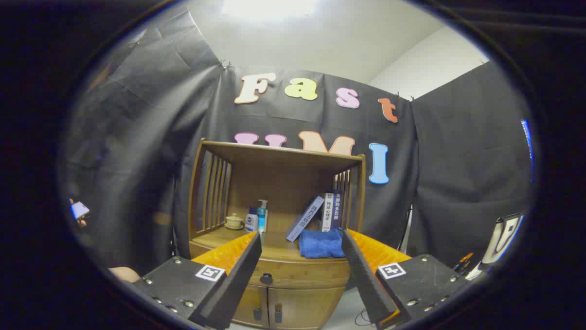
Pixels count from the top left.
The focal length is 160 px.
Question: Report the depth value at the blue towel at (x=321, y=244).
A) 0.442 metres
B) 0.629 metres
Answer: A

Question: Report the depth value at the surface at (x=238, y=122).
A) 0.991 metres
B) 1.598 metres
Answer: A

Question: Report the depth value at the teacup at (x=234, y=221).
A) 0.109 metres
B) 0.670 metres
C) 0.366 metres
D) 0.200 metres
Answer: B

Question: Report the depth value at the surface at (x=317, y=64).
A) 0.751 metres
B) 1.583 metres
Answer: B

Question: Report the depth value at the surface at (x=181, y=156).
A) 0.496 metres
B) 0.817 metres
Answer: B

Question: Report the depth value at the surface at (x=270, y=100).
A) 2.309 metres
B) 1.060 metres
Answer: B

